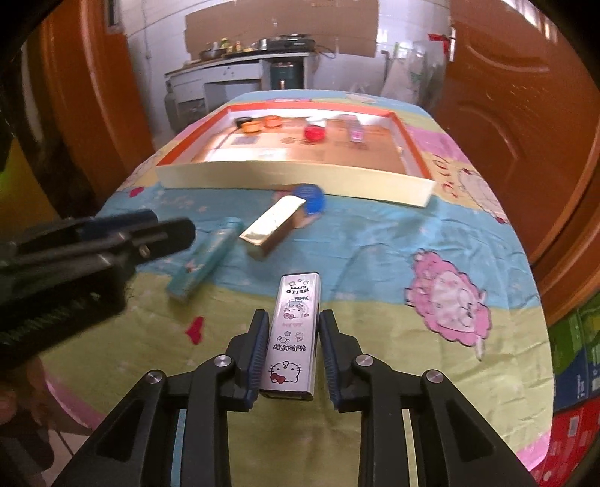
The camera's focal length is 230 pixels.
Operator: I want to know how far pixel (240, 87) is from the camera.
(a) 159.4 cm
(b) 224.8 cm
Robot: a
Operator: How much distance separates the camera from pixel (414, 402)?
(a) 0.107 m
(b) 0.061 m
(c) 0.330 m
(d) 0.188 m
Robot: b
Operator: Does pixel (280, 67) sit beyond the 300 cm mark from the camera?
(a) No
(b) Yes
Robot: a
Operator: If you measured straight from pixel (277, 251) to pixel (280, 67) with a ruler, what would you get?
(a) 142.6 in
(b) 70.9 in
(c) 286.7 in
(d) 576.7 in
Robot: b
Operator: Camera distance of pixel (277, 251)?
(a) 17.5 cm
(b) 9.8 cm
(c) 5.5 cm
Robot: a
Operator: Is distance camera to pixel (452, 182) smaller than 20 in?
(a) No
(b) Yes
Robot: b
